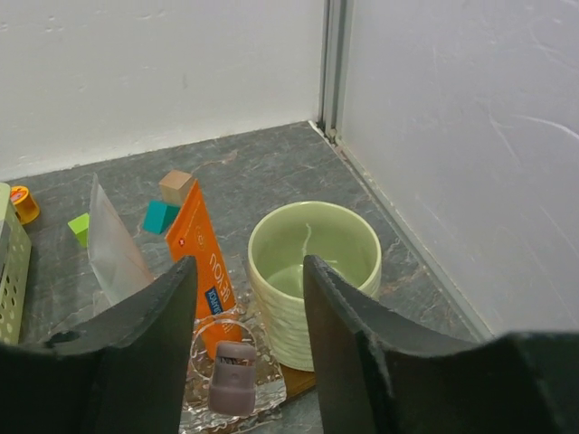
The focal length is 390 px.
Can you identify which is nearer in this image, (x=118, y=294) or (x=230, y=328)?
(x=118, y=294)

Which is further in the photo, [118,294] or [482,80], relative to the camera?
[482,80]

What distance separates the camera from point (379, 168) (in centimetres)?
54.8

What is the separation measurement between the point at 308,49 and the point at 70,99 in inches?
13.35

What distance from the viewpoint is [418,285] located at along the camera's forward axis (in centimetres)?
38.5

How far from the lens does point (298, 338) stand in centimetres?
26.3

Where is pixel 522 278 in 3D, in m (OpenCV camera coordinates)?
(0.197, 0.053, 0.349)

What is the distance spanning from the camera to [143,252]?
415 millimetres

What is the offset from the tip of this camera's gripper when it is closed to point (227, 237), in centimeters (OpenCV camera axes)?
(-5.4, 0.5, 28.2)

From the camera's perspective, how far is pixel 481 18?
327 millimetres

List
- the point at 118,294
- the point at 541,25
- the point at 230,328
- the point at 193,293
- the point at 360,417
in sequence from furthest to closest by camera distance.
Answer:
1. the point at 541,25
2. the point at 230,328
3. the point at 118,294
4. the point at 193,293
5. the point at 360,417

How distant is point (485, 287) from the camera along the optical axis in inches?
15.55

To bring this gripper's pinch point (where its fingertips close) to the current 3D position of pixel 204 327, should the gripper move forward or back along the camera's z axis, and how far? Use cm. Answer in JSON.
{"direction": "forward", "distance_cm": 8.6}

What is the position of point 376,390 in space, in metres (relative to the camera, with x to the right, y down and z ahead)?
(0.013, 0.027, 0.062)

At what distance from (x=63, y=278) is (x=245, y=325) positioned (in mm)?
261

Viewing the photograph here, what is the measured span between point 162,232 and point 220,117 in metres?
0.23

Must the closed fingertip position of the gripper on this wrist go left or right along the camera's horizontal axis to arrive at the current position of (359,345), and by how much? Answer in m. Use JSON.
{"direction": "right", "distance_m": 0.028}

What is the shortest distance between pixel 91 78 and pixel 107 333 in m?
0.52

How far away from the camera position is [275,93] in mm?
594

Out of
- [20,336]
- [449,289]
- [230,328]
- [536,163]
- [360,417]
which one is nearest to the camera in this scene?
[360,417]

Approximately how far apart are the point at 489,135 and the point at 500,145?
14 mm

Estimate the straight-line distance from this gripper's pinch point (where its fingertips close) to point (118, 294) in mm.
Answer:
83

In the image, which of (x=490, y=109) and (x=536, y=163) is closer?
(x=536, y=163)

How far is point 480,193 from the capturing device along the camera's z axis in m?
0.37

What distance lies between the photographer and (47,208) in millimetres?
468

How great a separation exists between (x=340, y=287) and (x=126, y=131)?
53.3cm

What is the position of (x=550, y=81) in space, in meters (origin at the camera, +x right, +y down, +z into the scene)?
(0.178, -0.093, 0.284)
